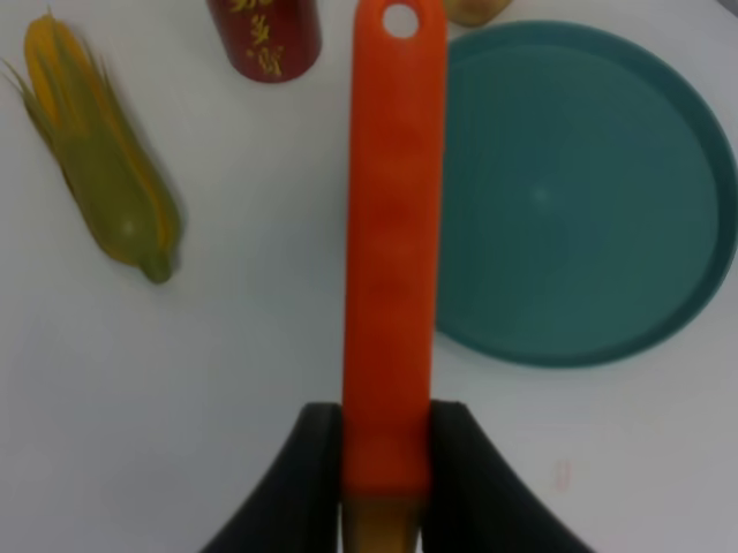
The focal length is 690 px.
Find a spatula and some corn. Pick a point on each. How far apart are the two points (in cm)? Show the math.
Spatula: pixel (396, 230), depth ~ 10.4 cm
Corn: pixel (105, 163), depth ~ 38.9 cm
Gap across the image ~ 16.0 cm
Depth gap = 38.9 - 10.4 = 28.5 cm
Distance = sqrt(gap across the image**2 + depth gap**2) = sqrt(16.0**2 + 28.5**2) = 32.7 cm
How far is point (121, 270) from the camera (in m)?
0.414
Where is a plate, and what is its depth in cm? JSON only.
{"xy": [577, 209], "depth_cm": 41.6}
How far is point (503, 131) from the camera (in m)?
0.431
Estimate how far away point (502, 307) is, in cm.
39.7
